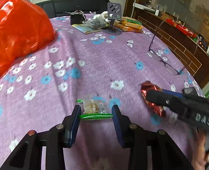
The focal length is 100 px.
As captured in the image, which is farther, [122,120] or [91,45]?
[91,45]

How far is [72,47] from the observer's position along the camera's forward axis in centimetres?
21.9

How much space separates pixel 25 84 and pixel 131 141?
0.672 feet

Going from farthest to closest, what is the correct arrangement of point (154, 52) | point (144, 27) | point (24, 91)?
point (144, 27) > point (154, 52) > point (24, 91)

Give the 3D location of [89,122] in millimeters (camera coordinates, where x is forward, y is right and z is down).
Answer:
(137, -21, 55)

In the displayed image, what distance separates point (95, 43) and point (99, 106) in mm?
203

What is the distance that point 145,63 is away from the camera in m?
0.24

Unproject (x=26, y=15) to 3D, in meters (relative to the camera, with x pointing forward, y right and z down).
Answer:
(0.140, -0.195, -0.176)

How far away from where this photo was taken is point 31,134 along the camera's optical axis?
0.06 meters

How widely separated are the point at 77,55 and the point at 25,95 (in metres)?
0.15

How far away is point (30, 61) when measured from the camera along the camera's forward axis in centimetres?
18.8

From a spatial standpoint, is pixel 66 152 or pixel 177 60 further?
pixel 177 60

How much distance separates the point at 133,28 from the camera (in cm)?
37.1

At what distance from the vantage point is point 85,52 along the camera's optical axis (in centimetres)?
23.5

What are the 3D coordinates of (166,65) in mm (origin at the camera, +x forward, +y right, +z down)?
(268, 205, -61)

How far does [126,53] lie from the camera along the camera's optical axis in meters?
0.26

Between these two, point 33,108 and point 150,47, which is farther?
point 150,47

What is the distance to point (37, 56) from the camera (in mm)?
202

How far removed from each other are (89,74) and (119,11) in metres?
0.30

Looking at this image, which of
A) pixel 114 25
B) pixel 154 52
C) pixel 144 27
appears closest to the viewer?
pixel 154 52

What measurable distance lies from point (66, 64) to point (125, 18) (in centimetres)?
33.3

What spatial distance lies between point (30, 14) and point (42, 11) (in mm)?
54

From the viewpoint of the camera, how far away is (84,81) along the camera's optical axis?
182mm
